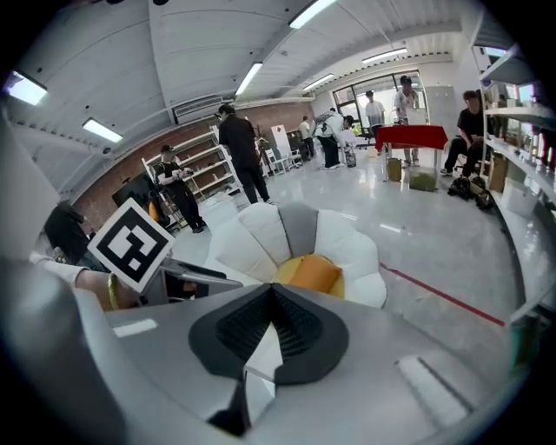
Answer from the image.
> Depth to the pillow located at (314, 271), please. I need it in cm. Reply in plain English.
Close to 50 centimeters.
> farther from camera: point (335, 202) or point (294, 275)? Reply in plain English.
Point (335, 202) lies farther out.
> Pick the nearer of point (221, 187) and point (297, 107). Reply in plain English.
Should be point (221, 187).
> Measure the straight-line distance from point (335, 202) to the pillow located at (314, 271). I need it in cm. Reply in plain English.
It's about 128 centimeters.
> camera to point (324, 109) distance pls
I need it in cm. Reply in plain English.
I'd say 436 centimeters.
